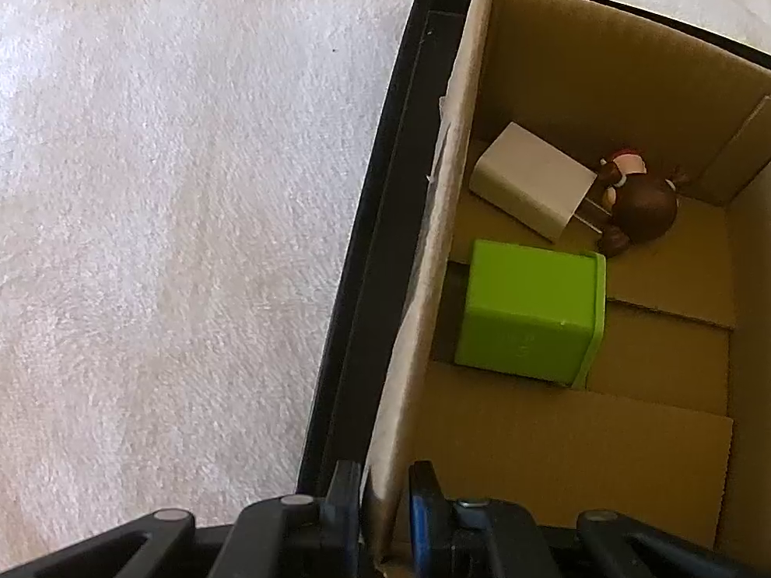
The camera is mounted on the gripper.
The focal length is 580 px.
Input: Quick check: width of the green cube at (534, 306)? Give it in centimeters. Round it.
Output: 5 cm
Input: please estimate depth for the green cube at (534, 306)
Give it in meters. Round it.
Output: 0.19 m
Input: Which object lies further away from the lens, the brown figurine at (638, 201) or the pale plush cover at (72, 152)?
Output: The pale plush cover
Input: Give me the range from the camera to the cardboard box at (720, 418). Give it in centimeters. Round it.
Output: 22 cm
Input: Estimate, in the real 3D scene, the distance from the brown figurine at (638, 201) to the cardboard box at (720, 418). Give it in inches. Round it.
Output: 4 in
